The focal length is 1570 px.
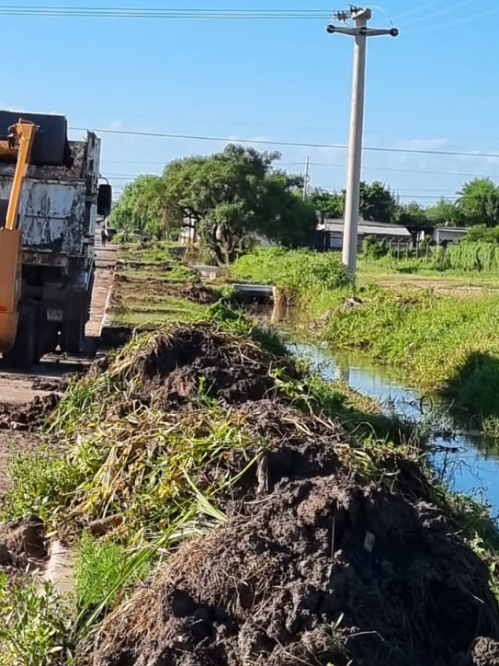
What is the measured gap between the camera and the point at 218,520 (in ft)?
23.0

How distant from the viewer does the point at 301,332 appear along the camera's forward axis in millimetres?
36481

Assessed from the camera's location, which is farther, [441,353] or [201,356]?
[441,353]

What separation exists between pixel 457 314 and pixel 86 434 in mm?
21499

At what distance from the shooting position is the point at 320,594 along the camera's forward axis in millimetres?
5789

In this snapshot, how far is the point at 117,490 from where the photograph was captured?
8.70m

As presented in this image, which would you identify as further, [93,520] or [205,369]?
[205,369]

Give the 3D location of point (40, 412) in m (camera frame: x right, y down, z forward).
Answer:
(-2.06, 0.79, 15.43)

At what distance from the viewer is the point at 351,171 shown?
1644 inches

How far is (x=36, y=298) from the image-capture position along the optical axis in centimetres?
2020

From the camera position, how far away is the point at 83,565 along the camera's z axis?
729 cm

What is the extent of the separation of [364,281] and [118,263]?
49.2ft

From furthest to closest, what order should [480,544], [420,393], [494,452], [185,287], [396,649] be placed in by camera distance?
1. [185,287]
2. [420,393]
3. [494,452]
4. [480,544]
5. [396,649]

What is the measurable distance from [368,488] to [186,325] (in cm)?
793

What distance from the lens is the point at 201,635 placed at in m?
5.79

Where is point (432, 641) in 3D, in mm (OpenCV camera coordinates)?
(716, 1212, 6240)

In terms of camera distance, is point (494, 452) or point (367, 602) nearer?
point (367, 602)

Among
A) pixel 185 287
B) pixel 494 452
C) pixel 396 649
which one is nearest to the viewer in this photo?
pixel 396 649

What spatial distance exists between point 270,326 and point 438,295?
8077mm

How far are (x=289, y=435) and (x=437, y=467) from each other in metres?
8.24

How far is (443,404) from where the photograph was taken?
23.2 m

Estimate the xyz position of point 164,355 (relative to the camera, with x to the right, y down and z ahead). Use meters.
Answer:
(-0.68, 0.18, 12.70)

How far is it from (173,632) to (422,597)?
44.9 inches
